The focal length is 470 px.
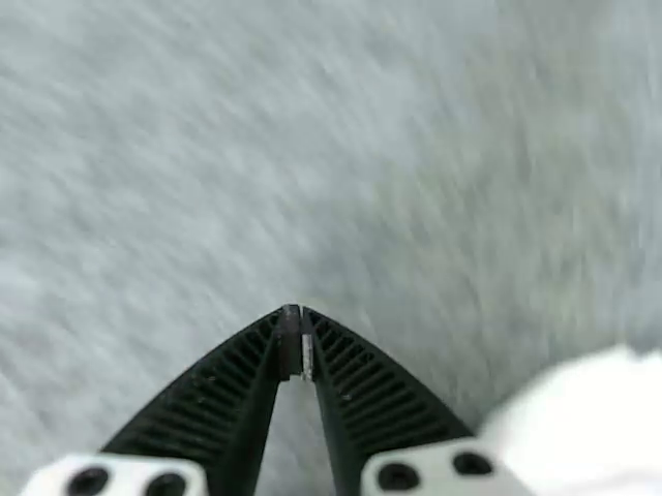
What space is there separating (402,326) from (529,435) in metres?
0.06

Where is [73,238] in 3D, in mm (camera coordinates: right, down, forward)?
(-71, -1, 137)

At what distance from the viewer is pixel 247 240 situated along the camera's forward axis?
143mm

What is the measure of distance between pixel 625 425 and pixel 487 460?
0.12m

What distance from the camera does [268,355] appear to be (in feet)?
0.35

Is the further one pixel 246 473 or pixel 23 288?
pixel 23 288

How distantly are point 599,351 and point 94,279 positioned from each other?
166mm

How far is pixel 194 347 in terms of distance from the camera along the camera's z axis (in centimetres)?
14.7

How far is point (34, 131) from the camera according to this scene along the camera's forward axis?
13.1 cm

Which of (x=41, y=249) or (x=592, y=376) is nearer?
(x=41, y=249)

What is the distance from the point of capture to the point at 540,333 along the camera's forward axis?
15.9cm

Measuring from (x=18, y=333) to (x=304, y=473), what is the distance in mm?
99

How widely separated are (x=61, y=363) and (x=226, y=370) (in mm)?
73

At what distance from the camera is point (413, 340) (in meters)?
0.15

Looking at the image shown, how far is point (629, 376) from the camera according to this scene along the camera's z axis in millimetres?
162

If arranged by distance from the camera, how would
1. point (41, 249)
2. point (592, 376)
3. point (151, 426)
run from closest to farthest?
point (151, 426)
point (41, 249)
point (592, 376)

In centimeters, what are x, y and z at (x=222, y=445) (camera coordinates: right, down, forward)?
(-1.6, 3.5, 8.1)

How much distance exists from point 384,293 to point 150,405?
8.2 centimetres

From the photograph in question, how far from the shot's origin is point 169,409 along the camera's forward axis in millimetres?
89

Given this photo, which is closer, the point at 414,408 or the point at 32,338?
the point at 414,408

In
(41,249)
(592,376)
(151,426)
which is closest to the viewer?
(151,426)

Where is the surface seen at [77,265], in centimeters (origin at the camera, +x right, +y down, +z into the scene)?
(-7.1, 0.7, 13.9)

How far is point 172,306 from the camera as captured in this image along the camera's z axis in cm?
14.4
